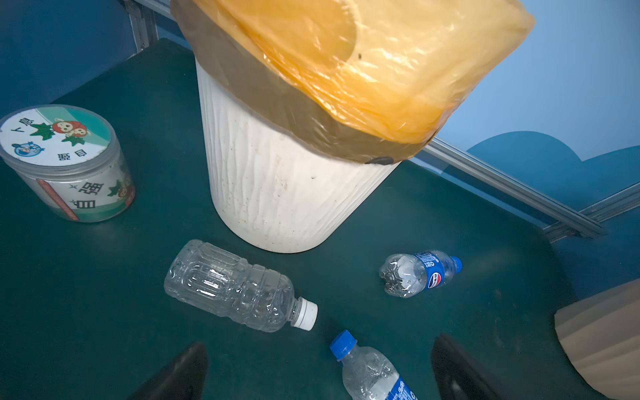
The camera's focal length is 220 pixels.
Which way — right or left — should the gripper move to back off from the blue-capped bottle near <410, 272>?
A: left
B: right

A: left

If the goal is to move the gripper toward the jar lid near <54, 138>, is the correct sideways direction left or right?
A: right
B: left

B: left

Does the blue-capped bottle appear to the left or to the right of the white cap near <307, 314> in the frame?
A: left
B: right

B: right

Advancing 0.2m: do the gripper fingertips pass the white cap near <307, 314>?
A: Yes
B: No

A: Yes

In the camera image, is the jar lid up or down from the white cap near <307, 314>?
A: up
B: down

A: up

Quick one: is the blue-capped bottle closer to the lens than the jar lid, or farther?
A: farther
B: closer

A: farther

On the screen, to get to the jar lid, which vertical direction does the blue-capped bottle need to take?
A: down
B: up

B: up

